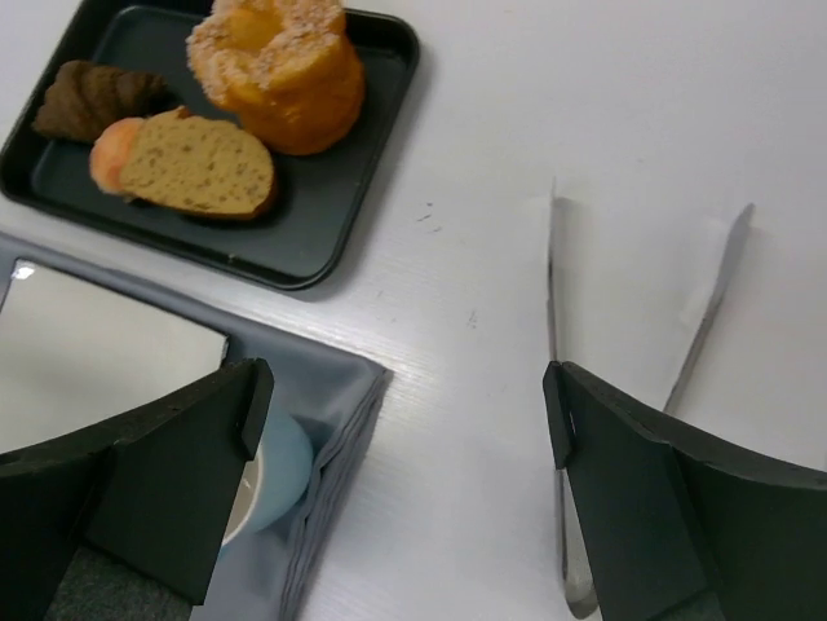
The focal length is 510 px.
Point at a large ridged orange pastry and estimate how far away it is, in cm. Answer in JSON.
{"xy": [277, 64], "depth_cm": 34.1}
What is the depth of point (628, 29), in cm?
39.0
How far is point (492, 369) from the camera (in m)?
0.35
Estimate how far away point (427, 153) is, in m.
0.40
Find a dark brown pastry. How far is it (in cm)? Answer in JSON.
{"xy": [91, 96], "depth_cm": 41.7}
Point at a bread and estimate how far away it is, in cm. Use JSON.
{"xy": [190, 164], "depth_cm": 38.7}
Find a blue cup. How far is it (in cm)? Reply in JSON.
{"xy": [277, 478], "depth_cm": 27.7}
